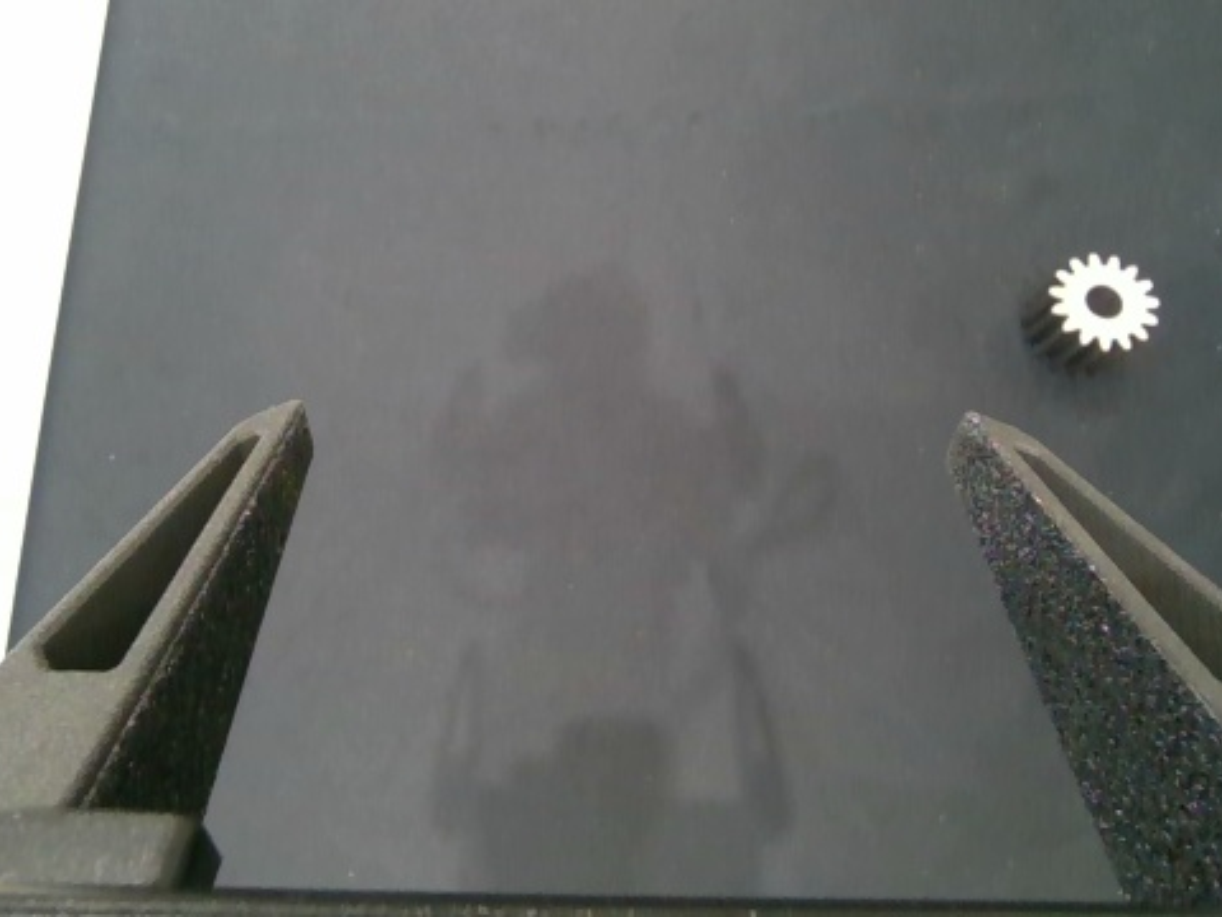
[request] Can you estimate how wide the gear actually is? Roughly is fine.
[reply] 36 millimeters
